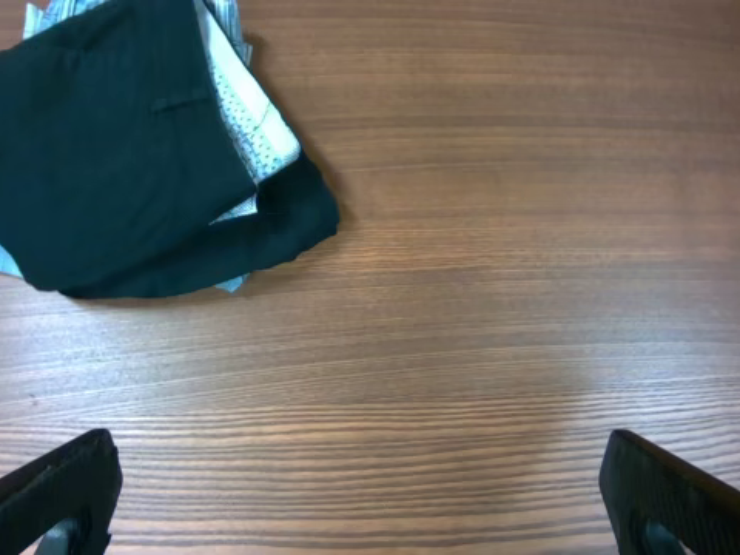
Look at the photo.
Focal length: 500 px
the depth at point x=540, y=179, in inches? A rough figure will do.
~20 inches.
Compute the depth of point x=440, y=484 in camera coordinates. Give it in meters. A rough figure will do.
~0.43 meters.
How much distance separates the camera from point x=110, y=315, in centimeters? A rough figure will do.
~43 centimeters.
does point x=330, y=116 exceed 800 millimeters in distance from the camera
No.
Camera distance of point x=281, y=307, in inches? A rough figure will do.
~18 inches.
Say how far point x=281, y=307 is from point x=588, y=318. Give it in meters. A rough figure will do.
~0.29 meters.
